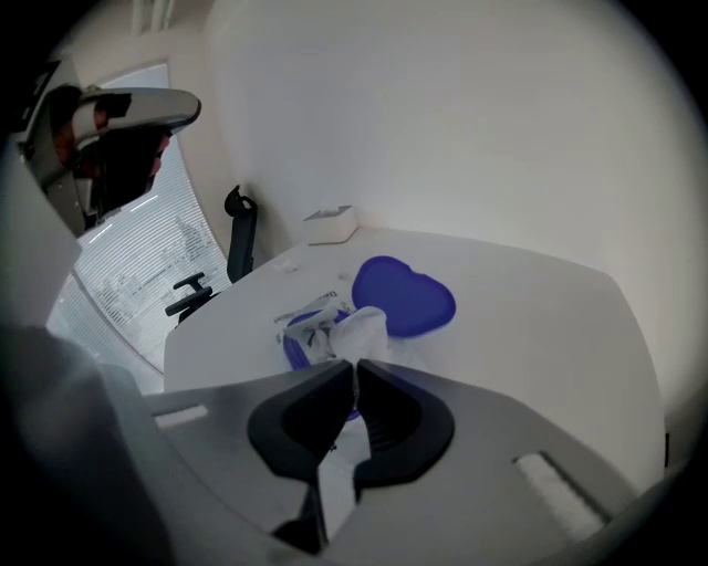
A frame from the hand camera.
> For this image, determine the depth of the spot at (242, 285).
Roughly 0.322 metres from the viewpoint.
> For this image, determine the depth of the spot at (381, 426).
Roughly 0.077 metres from the viewpoint.
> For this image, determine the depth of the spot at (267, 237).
Roughly 0.909 metres from the viewpoint.
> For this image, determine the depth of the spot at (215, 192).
Roughly 0.866 metres from the viewpoint.
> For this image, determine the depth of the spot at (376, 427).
Roughly 0.080 metres from the viewpoint.
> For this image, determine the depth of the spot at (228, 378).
Roughly 0.157 metres from the viewpoint.
